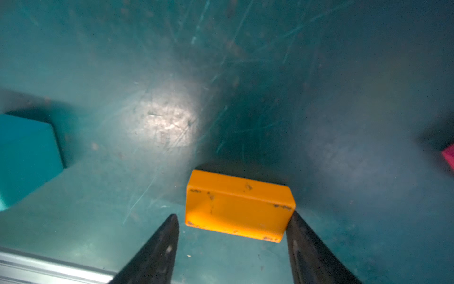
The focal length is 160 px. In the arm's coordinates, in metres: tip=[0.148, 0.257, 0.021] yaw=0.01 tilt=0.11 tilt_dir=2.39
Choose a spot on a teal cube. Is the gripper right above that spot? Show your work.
Teal cube: pixel (43, 165)
Where the gripper would land: (227, 222)
Offset right in the picture ≈ -0.103 m
Offset up in the picture ≈ 0.032 m
Picture right, in the arm's axes = (cos(yaw), sin(yaw)) = (cos(0.01), sin(0.01)) = (1.000, 0.010)
Picture up, in the arm's axes = (-sin(yaw), cos(yaw)) = (-0.010, 1.000)
Move = offset right × picture right + offset up × picture up = -0.103 × (1.000, 0.010) + 0.032 × (-0.010, 1.000) = (-0.103, 0.031) m
Goal = tip + move = (0.148, 0.257) + (-0.103, 0.031) = (0.045, 0.288) m
Distance to move = √((-0.103)² + 0.031²) = 0.108 m
Lined up (within 0.02 m)? 0.108 ≥ 0.02, so no
